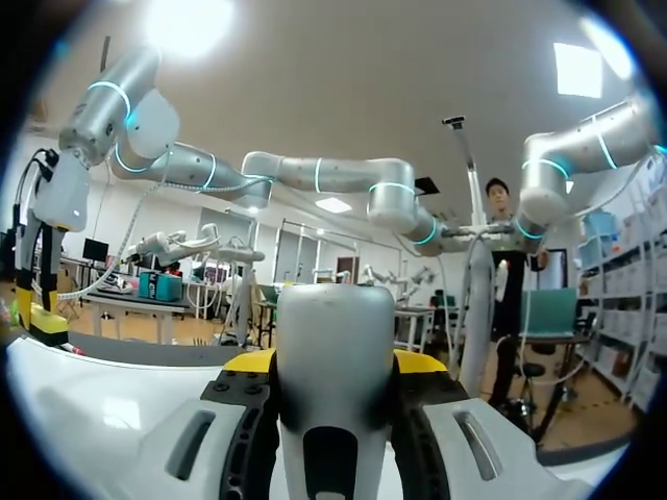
Could you figure out which of the point at (441, 178) and the point at (326, 123) is farther away? Answer: The point at (441, 178) is farther.
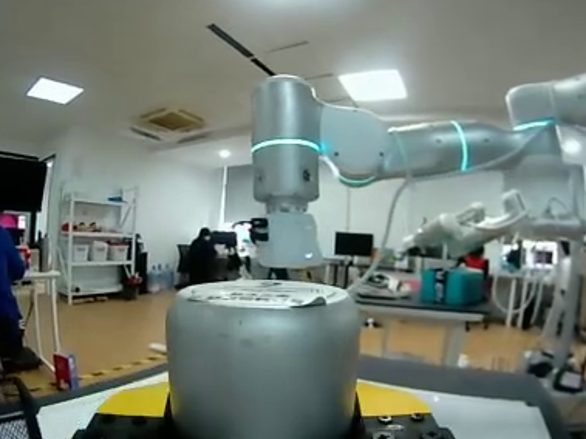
Could you figure out which of the point at (110, 200) and the point at (136, 8) is farther away? Answer: The point at (110, 200) is farther.
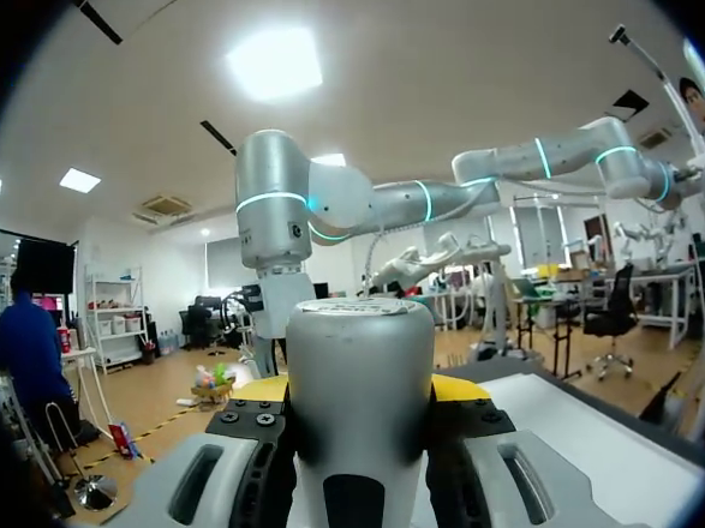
Could you figure out which of the point at (497, 257) and the point at (351, 136) is farther away? Answer: The point at (351, 136) is farther.
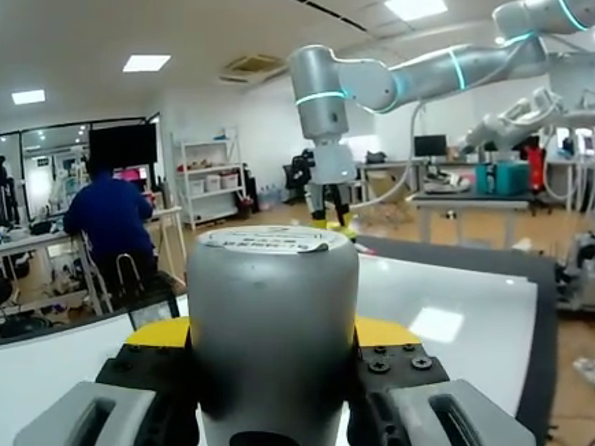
Could you figure out which of the point at (171, 56) and the point at (319, 7) is farther away? Answer: The point at (171, 56) is farther.
